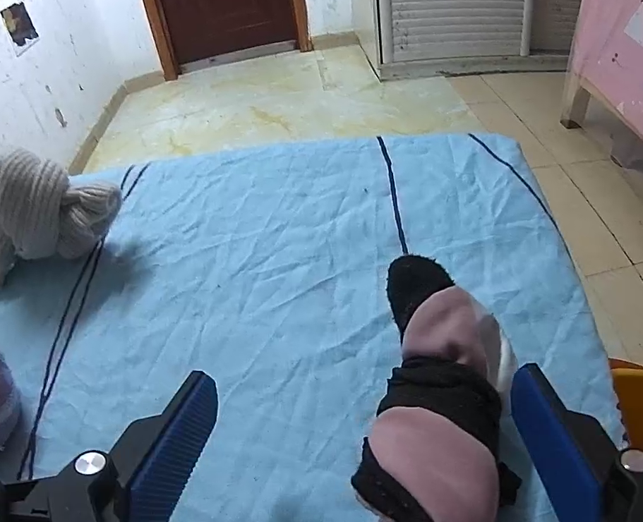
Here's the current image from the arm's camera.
* **depth difference (point (638, 95) farther than point (251, 322)) (cm):** 87.8
* **nearer of point (22, 64) and point (107, 300):** point (107, 300)
* **point (320, 365)/point (402, 372) farther from lens:** point (320, 365)
* **distance camera to point (327, 56) (cm):** 224.5
* **point (638, 95) to point (402, 372) dist (cm):** 148.2
* **range point (320, 365) to point (251, 322) (cm):** 3.6
